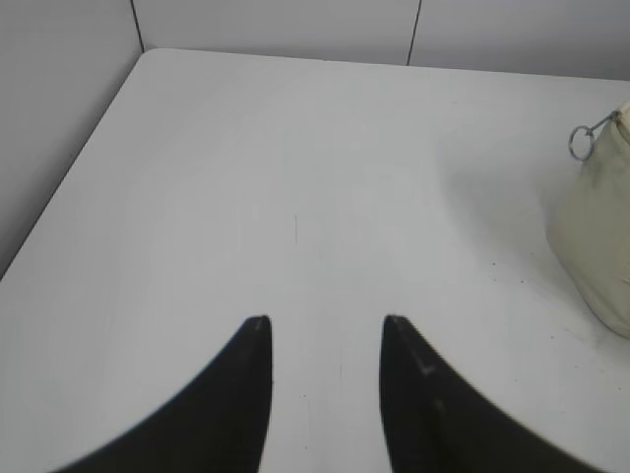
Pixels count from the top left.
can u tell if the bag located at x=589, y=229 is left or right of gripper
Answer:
right
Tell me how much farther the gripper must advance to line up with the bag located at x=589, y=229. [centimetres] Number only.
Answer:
29.1
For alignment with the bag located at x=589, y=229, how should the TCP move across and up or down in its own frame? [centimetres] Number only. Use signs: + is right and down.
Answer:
(23.1, 8.2)
